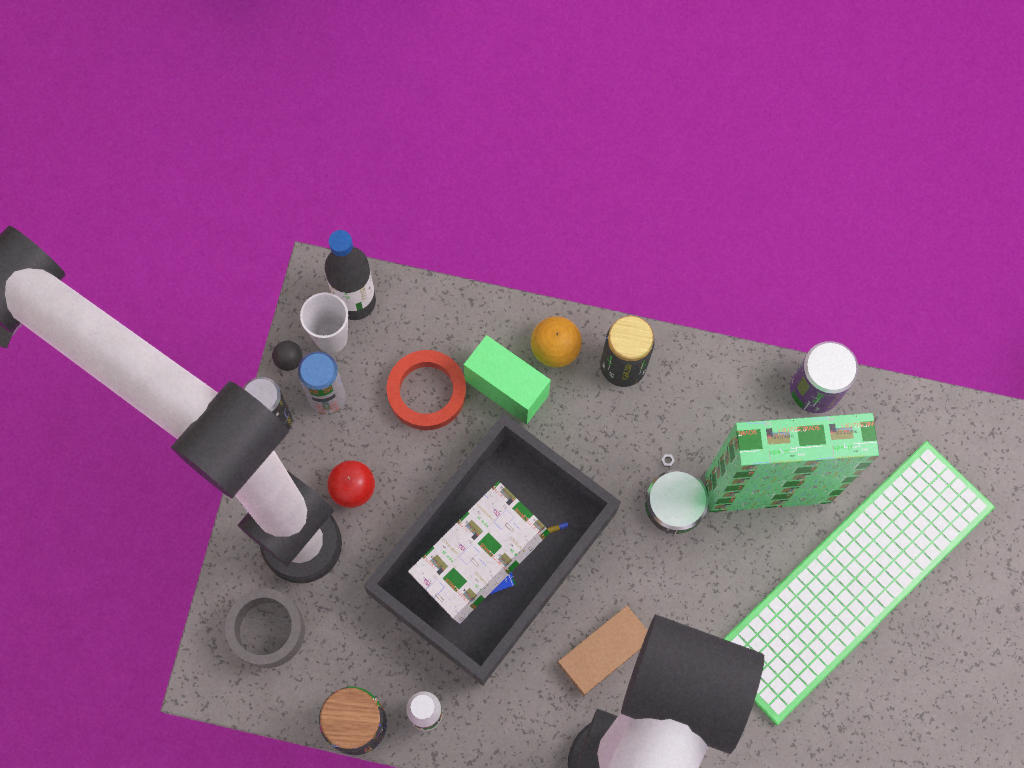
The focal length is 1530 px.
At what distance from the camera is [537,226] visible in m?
3.051

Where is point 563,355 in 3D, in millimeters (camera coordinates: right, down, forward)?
(72, -40, 2129)

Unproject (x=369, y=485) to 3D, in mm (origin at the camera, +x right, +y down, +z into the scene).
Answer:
(-194, 138, 2080)

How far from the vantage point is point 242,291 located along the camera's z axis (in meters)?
3.003

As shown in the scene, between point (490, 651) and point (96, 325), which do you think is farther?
point (490, 651)

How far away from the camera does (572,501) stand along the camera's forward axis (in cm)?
212.3

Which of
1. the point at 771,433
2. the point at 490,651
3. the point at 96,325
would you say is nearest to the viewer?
the point at 96,325

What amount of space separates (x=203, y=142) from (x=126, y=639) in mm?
1002

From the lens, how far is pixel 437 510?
6.730 feet

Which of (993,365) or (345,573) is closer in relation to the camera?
(345,573)

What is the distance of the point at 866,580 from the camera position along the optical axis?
2084 millimetres

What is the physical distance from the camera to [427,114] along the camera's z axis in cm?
311.7

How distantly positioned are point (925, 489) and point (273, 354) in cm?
92.8

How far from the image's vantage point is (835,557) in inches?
82.49

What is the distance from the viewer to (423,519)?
6.693ft

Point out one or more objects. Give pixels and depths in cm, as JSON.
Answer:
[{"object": "box", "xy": [604, 650], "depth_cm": 204.4}, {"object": "cup", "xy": [326, 321], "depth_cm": 218.1}]

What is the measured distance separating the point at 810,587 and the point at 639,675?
0.829m

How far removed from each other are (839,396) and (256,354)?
4.228 ft
